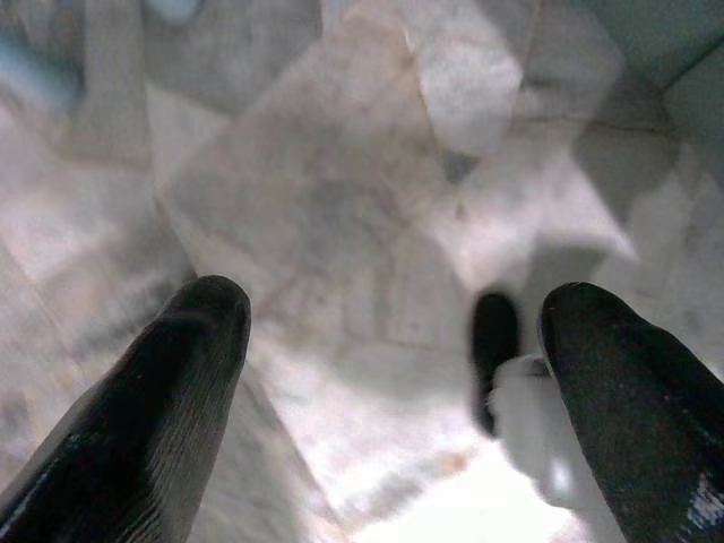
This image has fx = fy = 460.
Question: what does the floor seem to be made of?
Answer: marble or stone tiles

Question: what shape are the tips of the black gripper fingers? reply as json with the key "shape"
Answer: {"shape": "rounded"}

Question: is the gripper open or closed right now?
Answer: it's open

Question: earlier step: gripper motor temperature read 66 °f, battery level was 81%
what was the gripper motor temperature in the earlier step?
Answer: 66 °f

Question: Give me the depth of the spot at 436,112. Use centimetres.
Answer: Around 72.2 cm

